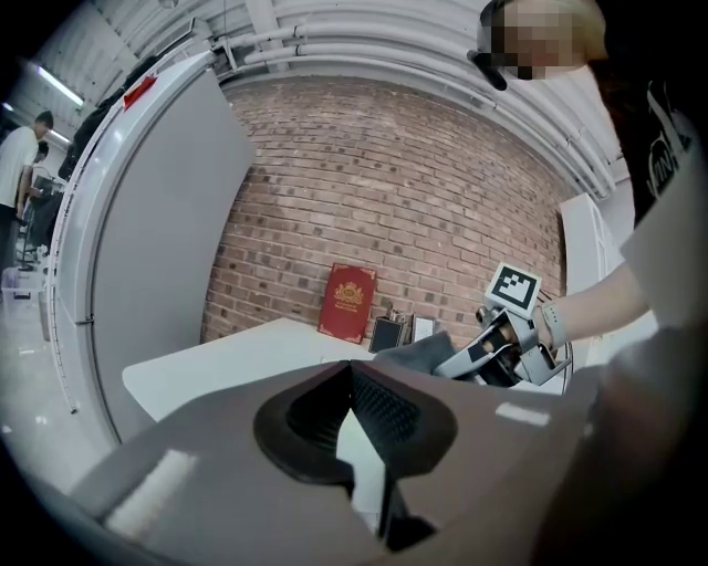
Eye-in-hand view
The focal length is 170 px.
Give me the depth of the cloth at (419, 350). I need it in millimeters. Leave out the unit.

217

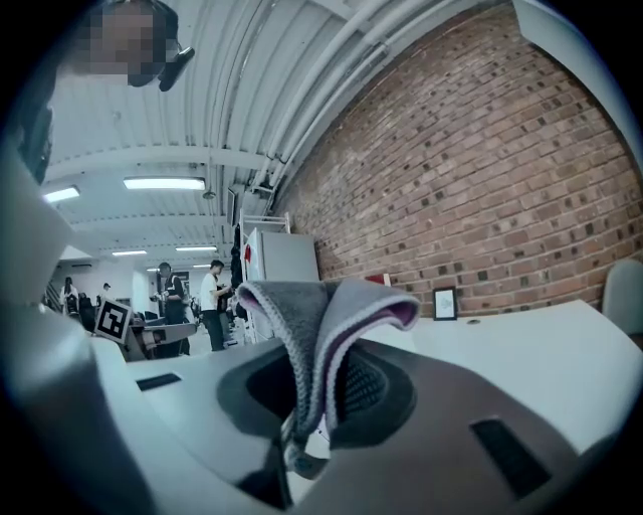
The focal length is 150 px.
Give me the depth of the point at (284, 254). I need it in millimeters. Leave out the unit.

1248

